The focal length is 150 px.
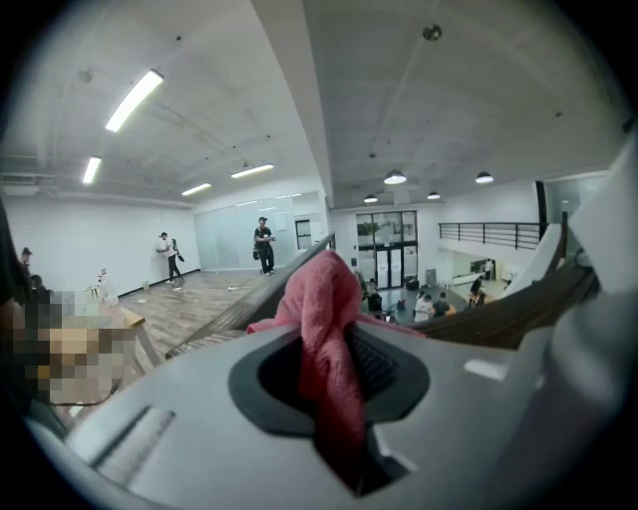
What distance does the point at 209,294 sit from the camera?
270.1 centimetres

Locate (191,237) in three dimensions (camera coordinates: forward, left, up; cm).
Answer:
(478.7, 501.2, 40.9)

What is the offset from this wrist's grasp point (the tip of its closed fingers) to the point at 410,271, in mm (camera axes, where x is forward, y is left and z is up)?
(7541, -5094, -1277)

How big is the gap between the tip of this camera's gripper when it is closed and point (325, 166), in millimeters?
2479

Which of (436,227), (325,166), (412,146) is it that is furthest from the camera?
(436,227)

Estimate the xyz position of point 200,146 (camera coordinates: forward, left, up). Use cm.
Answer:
(274.1, 302.1, 257.2)

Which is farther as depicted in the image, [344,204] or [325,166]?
[344,204]

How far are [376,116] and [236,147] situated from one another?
3.566 meters

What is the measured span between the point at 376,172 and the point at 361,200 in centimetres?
168.9

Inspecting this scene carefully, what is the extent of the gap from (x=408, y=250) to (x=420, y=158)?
4.850 m

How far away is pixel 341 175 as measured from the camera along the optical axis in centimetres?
566.6

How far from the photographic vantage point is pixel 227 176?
453.4 centimetres

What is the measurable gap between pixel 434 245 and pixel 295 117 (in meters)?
8.551

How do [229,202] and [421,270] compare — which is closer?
[229,202]

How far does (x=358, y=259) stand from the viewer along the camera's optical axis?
7.525m

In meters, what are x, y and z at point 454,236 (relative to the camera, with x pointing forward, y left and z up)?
(5.694, -6.381, 0.545)

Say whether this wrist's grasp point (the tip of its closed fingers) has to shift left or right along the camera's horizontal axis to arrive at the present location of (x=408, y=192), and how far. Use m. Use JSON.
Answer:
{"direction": "right", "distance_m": 3.530}

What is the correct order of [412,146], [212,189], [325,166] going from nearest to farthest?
[325,166] → [412,146] → [212,189]

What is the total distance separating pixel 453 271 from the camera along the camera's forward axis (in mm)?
6955

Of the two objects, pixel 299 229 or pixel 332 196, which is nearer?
pixel 332 196

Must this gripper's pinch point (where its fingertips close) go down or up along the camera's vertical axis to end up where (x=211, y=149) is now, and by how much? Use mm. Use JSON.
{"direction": "up", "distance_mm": 2659}

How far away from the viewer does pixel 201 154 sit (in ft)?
10.022

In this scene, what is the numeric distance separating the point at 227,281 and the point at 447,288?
10.093 metres

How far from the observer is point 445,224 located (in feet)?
20.662

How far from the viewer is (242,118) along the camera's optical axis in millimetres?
2282

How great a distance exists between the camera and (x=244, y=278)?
3843mm

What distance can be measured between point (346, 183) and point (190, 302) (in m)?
6.919
